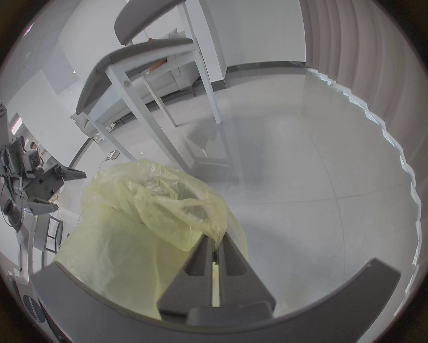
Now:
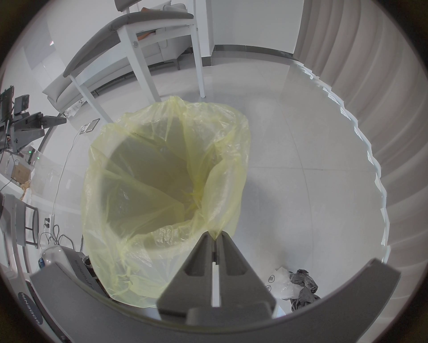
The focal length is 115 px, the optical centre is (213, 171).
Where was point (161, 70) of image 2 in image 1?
[179, 98]
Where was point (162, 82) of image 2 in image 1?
[179, 111]
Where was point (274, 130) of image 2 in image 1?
[300, 153]
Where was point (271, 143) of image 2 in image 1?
[298, 169]
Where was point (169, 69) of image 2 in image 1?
[187, 96]
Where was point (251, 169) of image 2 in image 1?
[274, 206]
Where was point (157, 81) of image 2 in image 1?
[174, 110]
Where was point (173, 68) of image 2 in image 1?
[190, 95]
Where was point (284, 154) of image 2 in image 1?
[313, 182]
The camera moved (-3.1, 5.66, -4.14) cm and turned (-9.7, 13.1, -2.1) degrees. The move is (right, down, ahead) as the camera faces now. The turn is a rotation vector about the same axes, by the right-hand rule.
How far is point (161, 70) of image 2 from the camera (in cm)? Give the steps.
In image 1: (179, 98)
Lens distortion: too large to triangulate
Estimated depth ≈ 91.4 cm
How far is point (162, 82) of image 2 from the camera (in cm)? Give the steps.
In image 1: (179, 111)
Lens distortion: too large to triangulate
Estimated depth ≈ 75.4 cm
